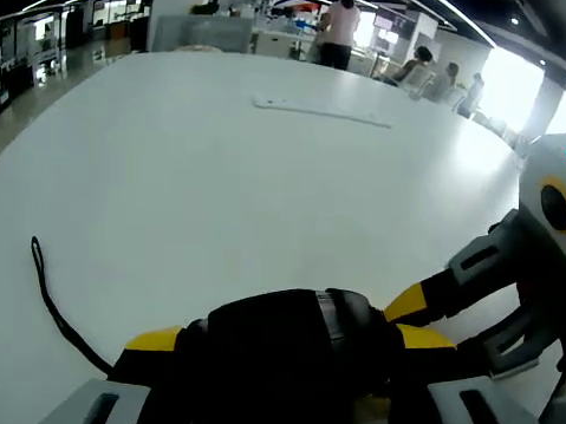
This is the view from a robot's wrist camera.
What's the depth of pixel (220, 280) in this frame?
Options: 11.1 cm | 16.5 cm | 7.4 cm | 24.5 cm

16.5 cm

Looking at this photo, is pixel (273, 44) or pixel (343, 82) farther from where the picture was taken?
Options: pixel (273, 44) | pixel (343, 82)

pixel (273, 44)

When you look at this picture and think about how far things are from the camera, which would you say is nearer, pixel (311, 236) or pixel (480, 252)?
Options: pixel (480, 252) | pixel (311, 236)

pixel (480, 252)

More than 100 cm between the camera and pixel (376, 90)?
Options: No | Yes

No

